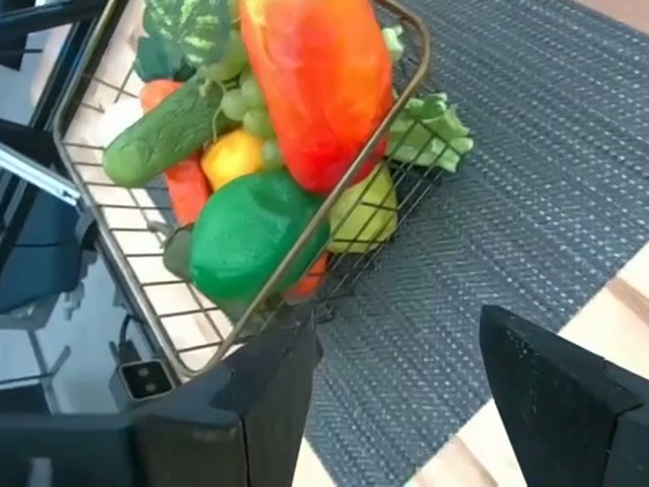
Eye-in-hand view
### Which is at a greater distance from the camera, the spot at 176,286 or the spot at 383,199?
the spot at 176,286

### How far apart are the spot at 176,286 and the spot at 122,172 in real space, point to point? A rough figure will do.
22 centimetres

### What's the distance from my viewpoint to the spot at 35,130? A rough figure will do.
65 centimetres

